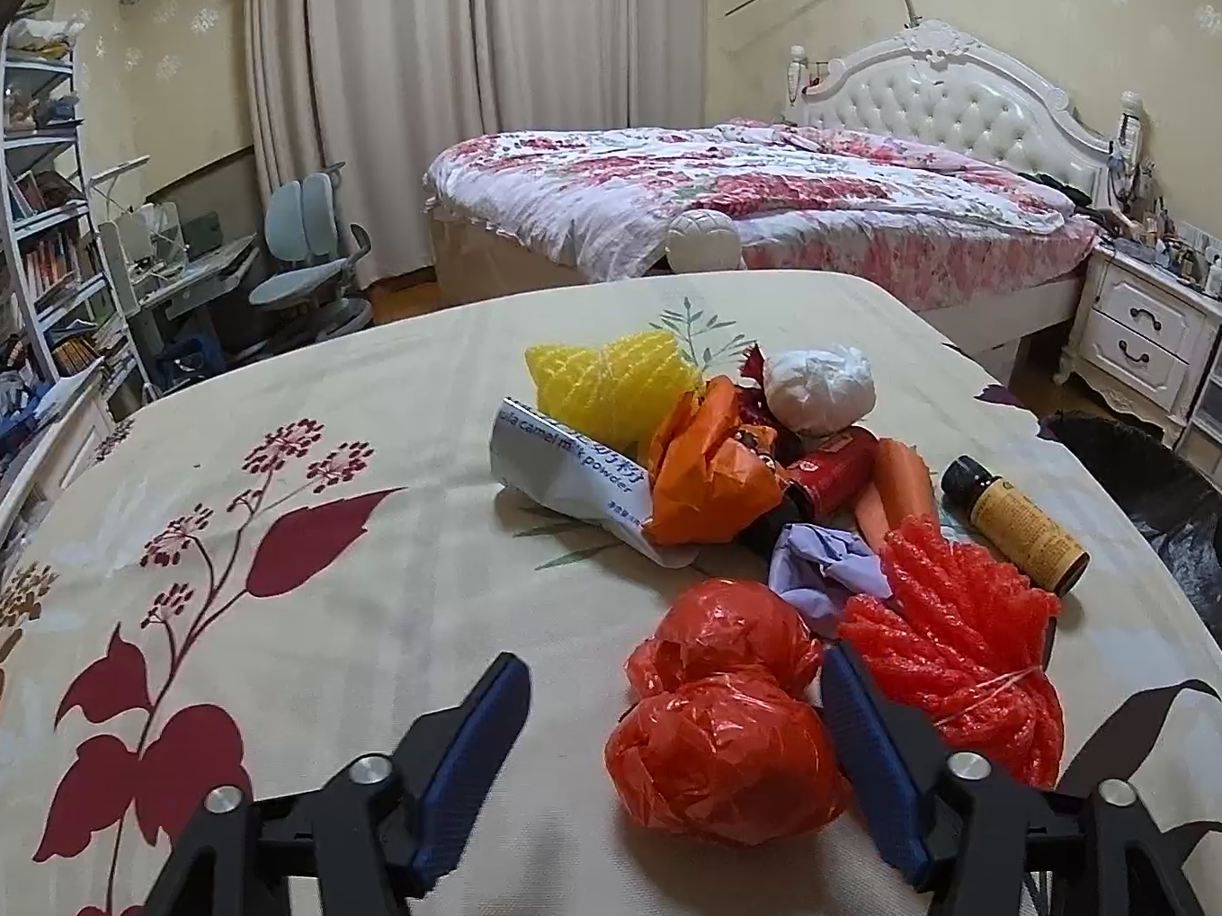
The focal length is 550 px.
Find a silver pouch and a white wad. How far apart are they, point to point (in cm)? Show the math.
Silver pouch: at (567, 465), depth ≈ 19.5 cm
White wad: at (824, 388), depth ≈ 19.5 cm
Gap across the image ≈ 9.8 cm
Depth gap = 19.5 - 19.5 = 0.0 cm
Straight-line distance = √(gap across the image² + depth gap²) = √(9.8² + 0.0²) = 9.8 cm
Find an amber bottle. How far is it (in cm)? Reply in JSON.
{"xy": [1017, 523], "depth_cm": 18.2}
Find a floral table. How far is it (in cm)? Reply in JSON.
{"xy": [307, 600], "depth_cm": 18.2}
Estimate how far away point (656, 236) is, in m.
0.641
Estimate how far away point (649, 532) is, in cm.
18.1
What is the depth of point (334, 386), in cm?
31.7
